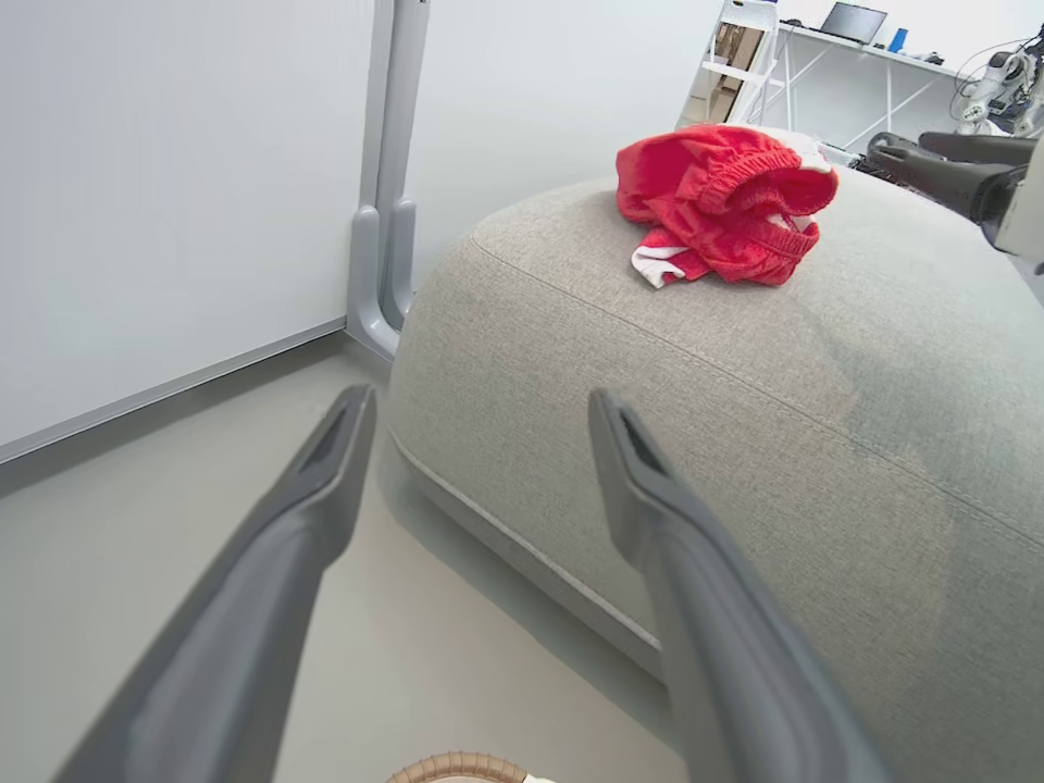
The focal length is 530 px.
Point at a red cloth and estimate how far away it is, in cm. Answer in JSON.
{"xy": [719, 183], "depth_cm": 34.6}
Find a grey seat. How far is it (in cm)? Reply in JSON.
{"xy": [869, 404], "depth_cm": 31.7}
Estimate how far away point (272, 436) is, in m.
0.647
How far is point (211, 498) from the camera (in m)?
0.561
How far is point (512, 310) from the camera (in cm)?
39.9
